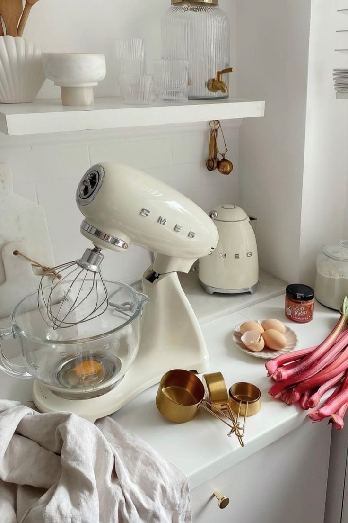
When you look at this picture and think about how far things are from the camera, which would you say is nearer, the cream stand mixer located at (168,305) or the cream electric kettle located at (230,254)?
cream stand mixer
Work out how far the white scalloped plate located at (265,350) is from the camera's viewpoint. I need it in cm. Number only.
166
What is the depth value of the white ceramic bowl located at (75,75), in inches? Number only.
57
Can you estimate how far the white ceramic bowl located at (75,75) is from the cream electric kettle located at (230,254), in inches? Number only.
25
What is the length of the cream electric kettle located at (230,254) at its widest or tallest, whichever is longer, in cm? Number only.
23
